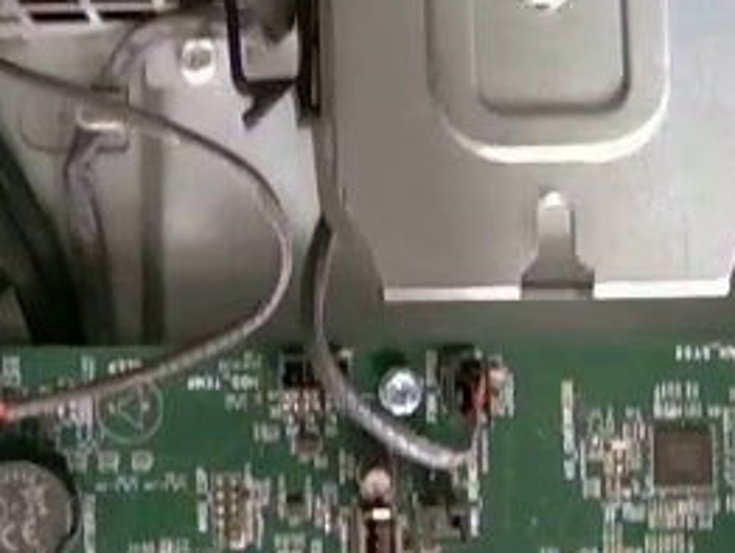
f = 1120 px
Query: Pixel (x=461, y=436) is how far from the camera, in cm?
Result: 20.8 centimeters.
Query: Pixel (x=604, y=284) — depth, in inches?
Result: 5.1 inches.
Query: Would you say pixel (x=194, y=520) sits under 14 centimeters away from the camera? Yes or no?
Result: No.
